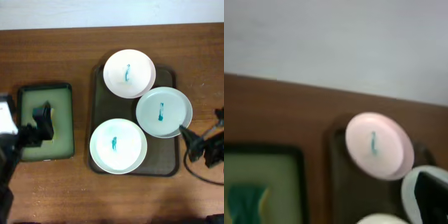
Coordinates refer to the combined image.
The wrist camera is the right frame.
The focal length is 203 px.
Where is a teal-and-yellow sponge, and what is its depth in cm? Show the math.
Pixel: (245, 199)
Endpoints: (227, 203), (260, 203)
Apparent size = 260 − 227 = 33 px
Actual size ≈ 5.7 cm
Depth = focal length × actual size ÷ apparent size = 203 × 5.7 ÷ 33 = 35.1 cm
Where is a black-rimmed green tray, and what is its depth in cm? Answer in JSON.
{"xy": [255, 152], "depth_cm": 43.6}
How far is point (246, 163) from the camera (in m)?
0.417
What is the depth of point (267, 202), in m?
0.375
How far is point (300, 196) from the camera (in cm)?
39.7
